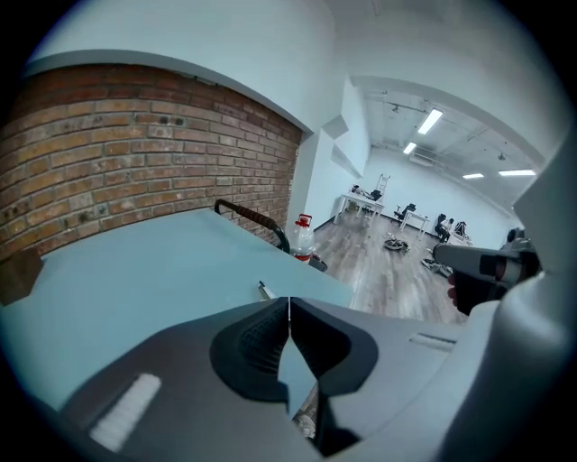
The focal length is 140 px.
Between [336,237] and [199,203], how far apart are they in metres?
2.335

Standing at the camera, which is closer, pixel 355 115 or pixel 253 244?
pixel 253 244

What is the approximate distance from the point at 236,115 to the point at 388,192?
5.941 m

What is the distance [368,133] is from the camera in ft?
11.101

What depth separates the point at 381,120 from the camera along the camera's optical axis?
2.690 m

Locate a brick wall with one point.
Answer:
[135,162]

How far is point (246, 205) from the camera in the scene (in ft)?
3.124

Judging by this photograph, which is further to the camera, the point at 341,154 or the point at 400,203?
the point at 400,203

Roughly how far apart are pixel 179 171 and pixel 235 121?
1.383 feet

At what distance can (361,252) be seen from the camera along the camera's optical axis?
84.39 inches

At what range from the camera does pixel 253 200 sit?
3.280 ft

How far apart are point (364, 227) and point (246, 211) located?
362.4 cm

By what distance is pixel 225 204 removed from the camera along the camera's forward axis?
0.593 metres

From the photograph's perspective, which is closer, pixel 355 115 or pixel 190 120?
pixel 190 120

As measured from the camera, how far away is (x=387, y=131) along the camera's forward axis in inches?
124.77

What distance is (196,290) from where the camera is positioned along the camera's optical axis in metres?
0.255

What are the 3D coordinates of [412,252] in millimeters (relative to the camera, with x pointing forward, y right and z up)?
(2512, 2925, -501)

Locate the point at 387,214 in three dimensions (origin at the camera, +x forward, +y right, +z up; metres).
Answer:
(4.816, 4.060, 0.681)
